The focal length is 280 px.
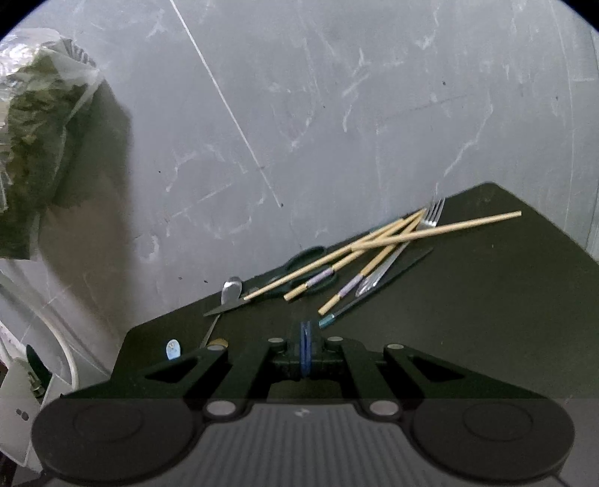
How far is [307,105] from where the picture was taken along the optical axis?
10.98 inches

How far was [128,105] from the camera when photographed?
0.803 ft

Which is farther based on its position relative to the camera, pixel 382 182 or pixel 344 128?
pixel 382 182

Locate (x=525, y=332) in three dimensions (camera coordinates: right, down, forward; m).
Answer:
(0.191, 0.065, 0.177)

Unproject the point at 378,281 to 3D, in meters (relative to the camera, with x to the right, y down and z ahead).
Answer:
(0.081, 0.027, 0.296)

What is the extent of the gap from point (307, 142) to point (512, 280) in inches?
10.65

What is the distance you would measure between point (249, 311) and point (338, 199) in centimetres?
18.3

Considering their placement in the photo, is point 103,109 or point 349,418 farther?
point 103,109

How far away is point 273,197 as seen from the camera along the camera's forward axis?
340 mm

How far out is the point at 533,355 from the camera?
0.520 feet

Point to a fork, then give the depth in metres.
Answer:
[431,217], 0.332 metres

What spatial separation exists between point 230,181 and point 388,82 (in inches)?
8.85

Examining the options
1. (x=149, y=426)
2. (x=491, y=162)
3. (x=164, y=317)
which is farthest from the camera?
(x=164, y=317)

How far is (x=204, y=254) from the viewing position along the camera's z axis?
0.374m

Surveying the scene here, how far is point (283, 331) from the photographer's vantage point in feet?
0.975

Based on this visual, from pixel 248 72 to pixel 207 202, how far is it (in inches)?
6.57

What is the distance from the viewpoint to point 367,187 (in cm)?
34.3

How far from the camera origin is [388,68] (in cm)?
25.8
